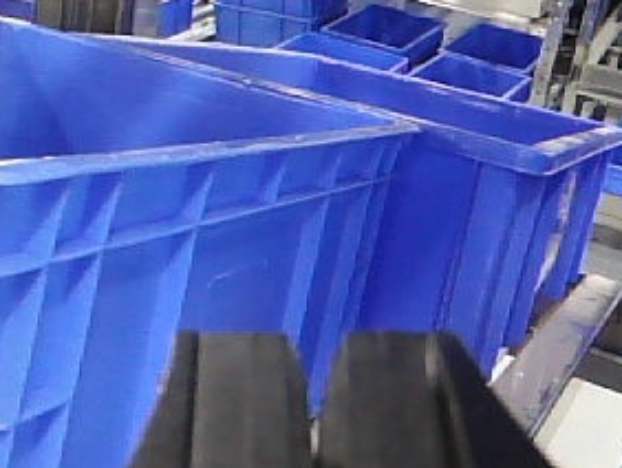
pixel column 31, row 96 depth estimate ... 0.70 metres
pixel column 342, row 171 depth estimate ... 0.53 metres
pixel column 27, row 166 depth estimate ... 0.30 metres
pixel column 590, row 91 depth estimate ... 2.27 metres
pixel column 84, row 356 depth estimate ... 0.36 metres
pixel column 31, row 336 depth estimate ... 0.32 metres
